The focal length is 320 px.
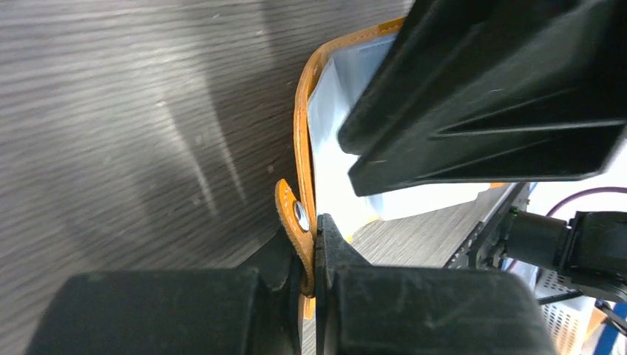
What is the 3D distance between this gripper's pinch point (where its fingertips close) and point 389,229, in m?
0.09

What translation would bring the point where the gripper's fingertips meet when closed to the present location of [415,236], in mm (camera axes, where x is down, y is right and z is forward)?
(27, 82, 101)

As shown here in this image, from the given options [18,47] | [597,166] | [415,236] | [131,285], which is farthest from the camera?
[415,236]

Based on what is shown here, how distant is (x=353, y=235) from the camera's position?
0.623 feet

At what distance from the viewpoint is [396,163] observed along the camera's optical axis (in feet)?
0.35

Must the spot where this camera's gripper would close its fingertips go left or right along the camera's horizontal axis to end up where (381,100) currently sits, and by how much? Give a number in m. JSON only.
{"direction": "right", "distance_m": 0.027}

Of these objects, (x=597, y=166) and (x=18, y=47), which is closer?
(x=18, y=47)

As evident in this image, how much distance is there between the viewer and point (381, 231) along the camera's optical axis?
212 millimetres

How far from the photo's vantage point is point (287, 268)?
8.1 cm

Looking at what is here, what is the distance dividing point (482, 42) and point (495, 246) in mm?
366

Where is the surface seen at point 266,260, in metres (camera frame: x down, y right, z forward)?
(0.022, -0.013, 0.086)

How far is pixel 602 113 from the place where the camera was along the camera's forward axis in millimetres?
86

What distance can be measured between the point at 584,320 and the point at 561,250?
1.543 ft

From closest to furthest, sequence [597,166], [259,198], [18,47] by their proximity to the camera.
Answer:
1. [18,47]
2. [597,166]
3. [259,198]

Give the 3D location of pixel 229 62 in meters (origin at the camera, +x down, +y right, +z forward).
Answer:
(-0.042, -0.030, 0.115)

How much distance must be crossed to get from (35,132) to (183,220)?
4.9 centimetres

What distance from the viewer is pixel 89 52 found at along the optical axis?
8.6 centimetres

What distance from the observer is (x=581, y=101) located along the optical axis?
0.09 m

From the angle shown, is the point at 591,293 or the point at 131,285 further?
the point at 591,293

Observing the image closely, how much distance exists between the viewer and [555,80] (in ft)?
0.29

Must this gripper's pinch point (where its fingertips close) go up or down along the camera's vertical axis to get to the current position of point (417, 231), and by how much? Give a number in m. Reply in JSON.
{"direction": "down", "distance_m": 0.023}

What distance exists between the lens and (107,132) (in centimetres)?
9.2

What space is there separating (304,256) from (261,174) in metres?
0.05

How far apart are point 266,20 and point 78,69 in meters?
0.07

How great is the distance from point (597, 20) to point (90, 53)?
12.7 cm

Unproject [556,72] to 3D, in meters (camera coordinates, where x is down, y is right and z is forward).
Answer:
(-0.029, 0.065, 0.085)

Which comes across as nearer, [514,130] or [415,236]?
[514,130]
